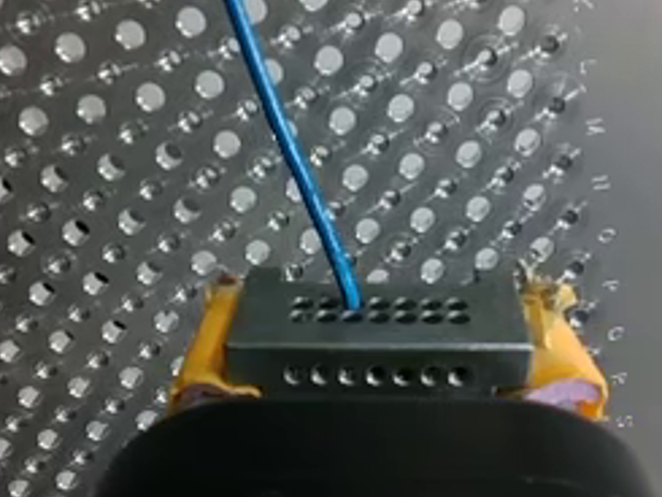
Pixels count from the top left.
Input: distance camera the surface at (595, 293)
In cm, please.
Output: Looks like 31.9 centimetres.
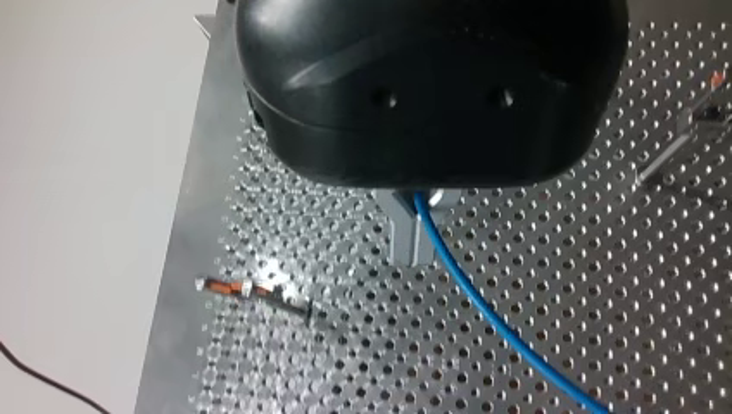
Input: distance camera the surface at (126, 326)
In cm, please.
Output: Looks like 49.5 centimetres.
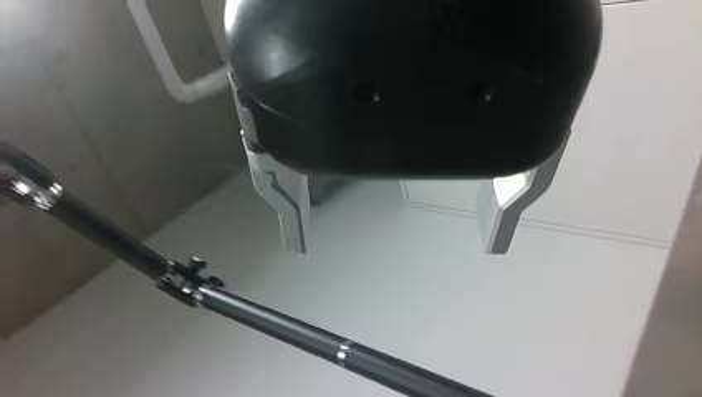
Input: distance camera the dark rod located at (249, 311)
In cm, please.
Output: Looks like 63.1 centimetres.
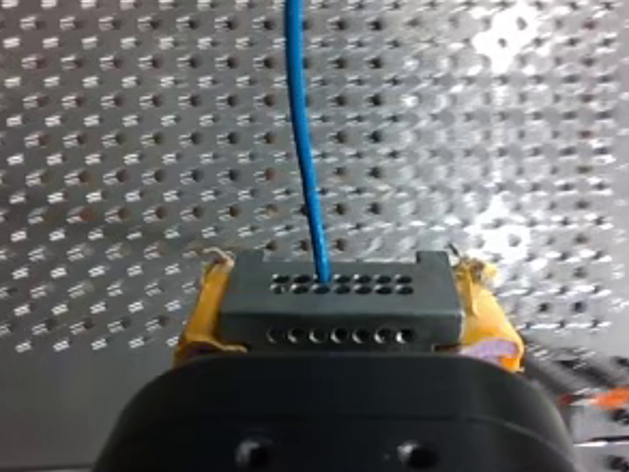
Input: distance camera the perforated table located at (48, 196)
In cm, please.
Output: Looks like 37.1 centimetres.
